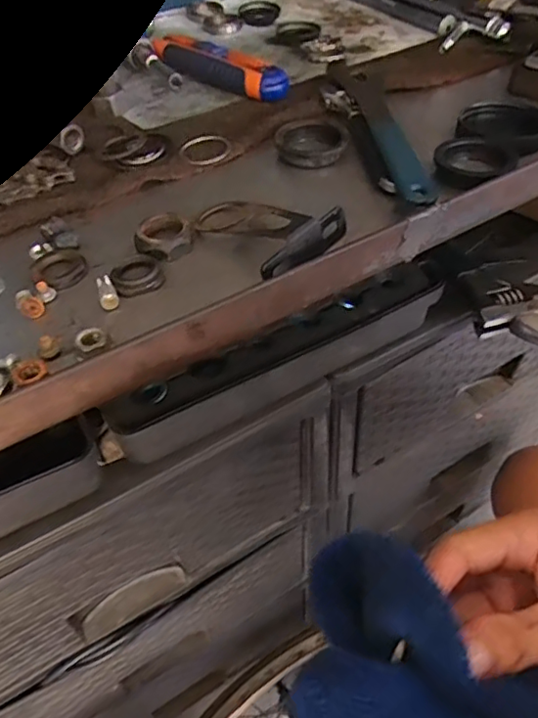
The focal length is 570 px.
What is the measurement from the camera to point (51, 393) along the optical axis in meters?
0.230

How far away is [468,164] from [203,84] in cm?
21.7

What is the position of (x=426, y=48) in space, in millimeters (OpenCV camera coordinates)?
(132, -260, 475)

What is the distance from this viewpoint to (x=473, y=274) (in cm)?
44.8

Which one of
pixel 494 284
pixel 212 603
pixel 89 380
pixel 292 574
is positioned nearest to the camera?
pixel 89 380

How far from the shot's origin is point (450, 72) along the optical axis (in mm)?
448

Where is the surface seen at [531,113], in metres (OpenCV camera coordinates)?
(0.170, -0.158, 0.366)

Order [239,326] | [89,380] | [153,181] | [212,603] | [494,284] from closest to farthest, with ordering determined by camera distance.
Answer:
1. [89,380]
2. [239,326]
3. [153,181]
4. [494,284]
5. [212,603]

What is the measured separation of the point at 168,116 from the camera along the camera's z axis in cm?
41.4

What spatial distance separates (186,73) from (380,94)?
0.531 feet

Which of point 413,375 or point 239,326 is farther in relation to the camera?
point 413,375

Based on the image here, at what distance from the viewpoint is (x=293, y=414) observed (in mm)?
399

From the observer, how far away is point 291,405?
393 millimetres

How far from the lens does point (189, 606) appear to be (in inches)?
19.17

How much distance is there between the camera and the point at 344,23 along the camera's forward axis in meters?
0.521

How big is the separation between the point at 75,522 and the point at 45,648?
0.443ft

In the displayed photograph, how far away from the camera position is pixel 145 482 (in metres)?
0.362

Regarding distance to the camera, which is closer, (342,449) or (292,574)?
(342,449)

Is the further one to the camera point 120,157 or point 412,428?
point 412,428

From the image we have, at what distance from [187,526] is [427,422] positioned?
0.240 metres

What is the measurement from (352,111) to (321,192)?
0.082 meters

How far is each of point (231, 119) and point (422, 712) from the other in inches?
14.16

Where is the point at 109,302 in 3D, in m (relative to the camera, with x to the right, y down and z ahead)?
(-0.079, -0.028, 0.280)
